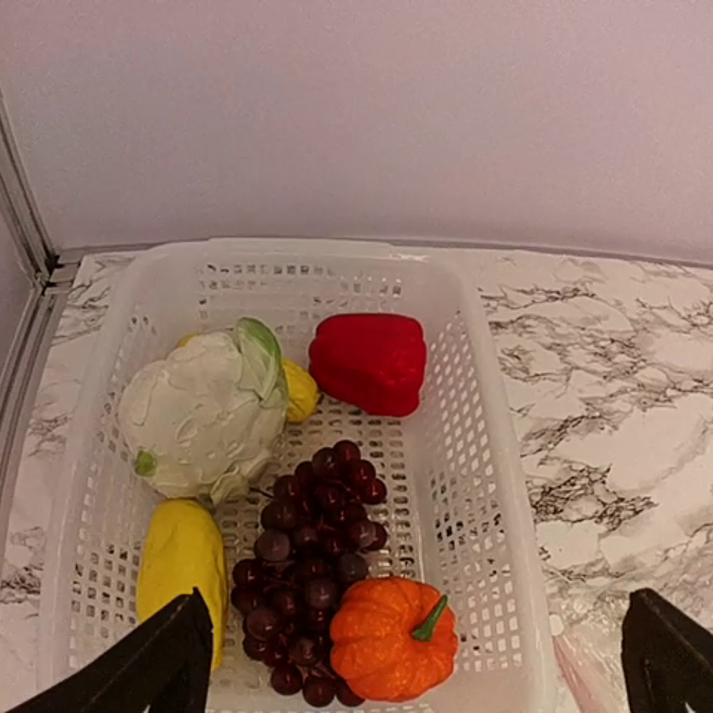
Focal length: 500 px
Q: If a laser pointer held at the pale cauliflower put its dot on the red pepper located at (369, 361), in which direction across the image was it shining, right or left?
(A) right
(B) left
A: (A)
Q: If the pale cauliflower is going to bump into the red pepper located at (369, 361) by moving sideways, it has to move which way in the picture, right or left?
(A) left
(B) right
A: (B)
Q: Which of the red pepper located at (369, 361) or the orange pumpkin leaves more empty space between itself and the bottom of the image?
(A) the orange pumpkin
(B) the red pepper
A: (B)
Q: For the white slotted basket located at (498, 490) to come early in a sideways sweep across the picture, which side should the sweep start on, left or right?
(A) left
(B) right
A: (B)
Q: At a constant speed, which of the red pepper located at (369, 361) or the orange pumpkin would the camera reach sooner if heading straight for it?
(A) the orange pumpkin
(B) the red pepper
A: (A)
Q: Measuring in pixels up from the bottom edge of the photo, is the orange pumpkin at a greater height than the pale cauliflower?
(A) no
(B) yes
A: (A)
